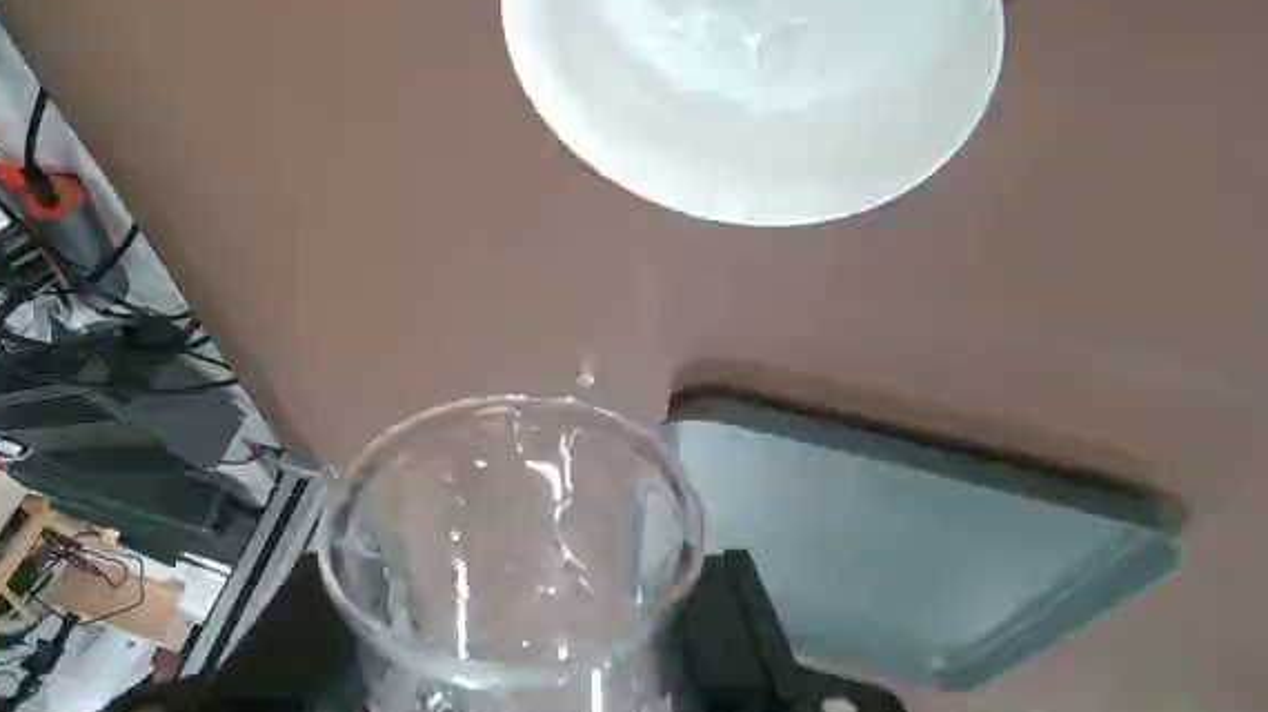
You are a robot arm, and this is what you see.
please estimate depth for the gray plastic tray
507mm.

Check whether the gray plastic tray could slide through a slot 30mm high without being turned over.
Yes.

